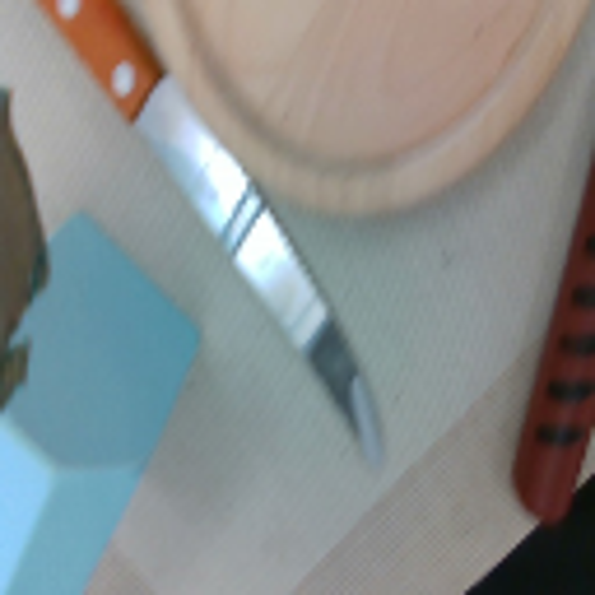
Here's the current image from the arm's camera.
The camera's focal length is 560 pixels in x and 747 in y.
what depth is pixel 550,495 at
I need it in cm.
about 17.1 cm
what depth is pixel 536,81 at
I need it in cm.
about 15.3 cm
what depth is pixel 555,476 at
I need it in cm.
about 16.9 cm
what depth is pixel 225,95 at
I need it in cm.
about 15.8 cm
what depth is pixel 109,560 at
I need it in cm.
about 19.6 cm
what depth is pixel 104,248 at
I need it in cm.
about 17.3 cm
